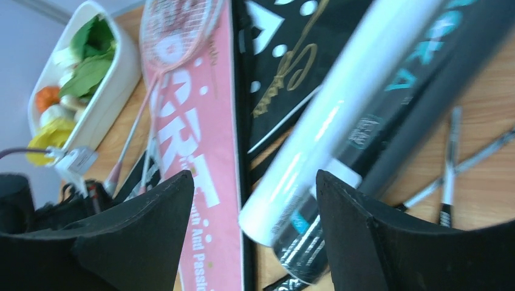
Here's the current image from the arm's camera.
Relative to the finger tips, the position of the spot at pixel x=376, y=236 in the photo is lower.
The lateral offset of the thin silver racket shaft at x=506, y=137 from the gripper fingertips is 10.0 inches right.
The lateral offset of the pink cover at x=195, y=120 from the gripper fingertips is 3.7 inches left.
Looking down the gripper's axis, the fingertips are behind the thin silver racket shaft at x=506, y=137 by 3.4 inches.
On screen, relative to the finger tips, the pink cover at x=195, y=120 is higher.
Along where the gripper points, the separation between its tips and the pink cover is 9.0 inches.
